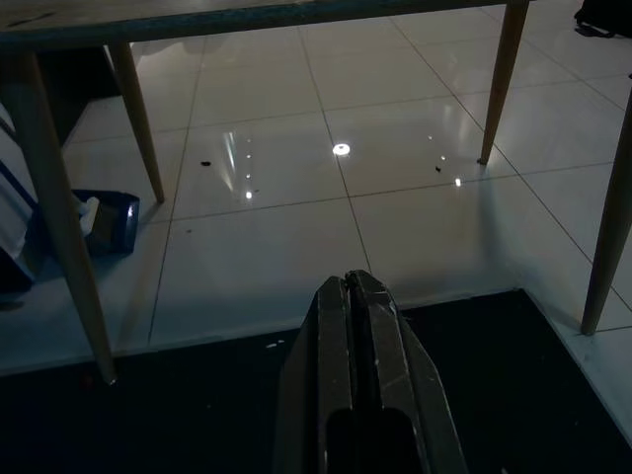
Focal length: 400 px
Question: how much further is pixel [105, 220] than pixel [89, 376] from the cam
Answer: Approx. 28.5cm

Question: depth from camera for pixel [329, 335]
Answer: Approx. 7.9cm

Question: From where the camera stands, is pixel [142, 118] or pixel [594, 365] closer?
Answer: Pixel [594, 365]

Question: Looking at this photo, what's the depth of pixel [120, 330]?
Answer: Approx. 95.8cm

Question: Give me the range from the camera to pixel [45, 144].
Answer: Approx. 56.0cm

